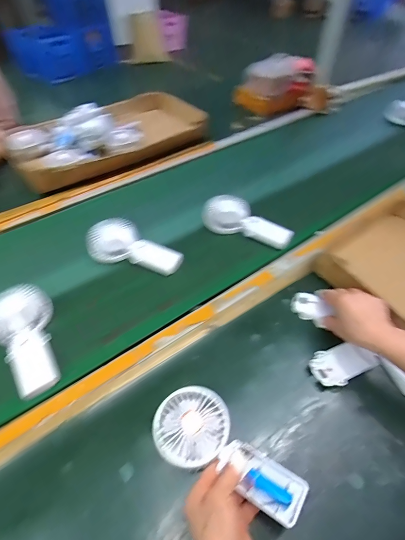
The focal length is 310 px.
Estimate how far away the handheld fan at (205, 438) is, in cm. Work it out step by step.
Endpoints: (156, 410), (308, 493)
Real size ~ 20.3 cm
Size in pixels = sqrt((308 - 156)**2 + (493 - 410)**2) = 173 px
Distance from the camera = focal length * real size / size in pixels = 310 * 20.3 / 173 = 36.4 cm
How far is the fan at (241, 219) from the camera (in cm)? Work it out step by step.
Endpoints: (202, 209), (294, 233)
Real size ~ 19.6 cm
Size in pixels = sqrt((294 - 202)**2 + (233 - 209)**2) = 95 px
Distance from the camera = focal length * real size / size in pixels = 310 * 19.6 / 95 = 64.0 cm
